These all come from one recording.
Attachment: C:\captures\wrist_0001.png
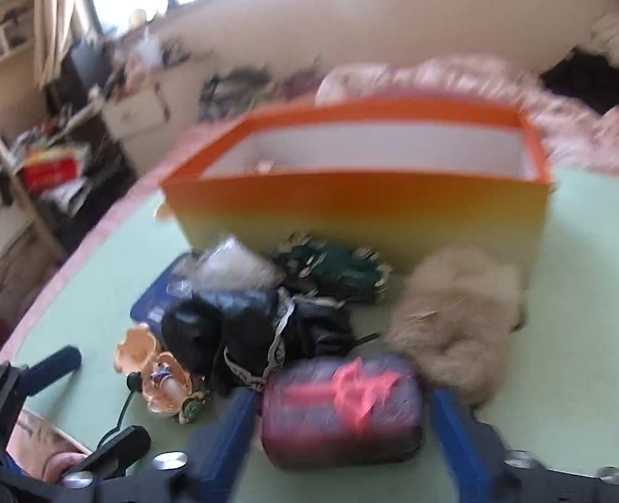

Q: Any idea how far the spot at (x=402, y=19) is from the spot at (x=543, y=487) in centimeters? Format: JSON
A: {"result_cm": 137.3}
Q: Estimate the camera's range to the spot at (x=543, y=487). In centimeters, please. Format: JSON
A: {"result_cm": 4.8}
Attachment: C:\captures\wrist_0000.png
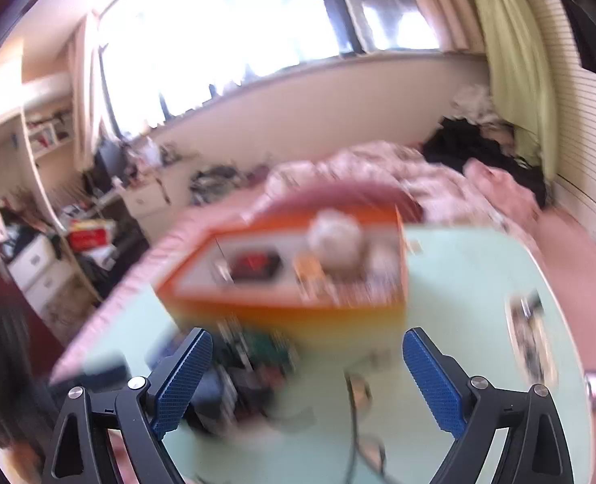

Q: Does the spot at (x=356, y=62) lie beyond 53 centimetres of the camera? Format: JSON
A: {"result": true}
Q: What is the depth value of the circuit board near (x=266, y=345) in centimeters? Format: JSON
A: {"result_cm": 17.9}
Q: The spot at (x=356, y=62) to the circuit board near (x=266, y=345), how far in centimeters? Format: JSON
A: {"result_cm": 139.1}
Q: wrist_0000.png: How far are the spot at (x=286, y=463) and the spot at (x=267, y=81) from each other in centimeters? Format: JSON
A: {"result_cm": 143.9}
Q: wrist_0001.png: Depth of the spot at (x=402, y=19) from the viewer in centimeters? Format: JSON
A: {"result_cm": 101.9}
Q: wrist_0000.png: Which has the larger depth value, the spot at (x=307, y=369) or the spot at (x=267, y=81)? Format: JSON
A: {"result": "spot at (x=267, y=81)"}
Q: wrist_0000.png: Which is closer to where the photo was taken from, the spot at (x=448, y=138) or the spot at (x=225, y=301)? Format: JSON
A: {"result": "spot at (x=225, y=301)"}
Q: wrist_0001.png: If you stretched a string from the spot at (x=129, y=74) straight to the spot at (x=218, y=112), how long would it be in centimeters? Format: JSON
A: {"result_cm": 49.4}
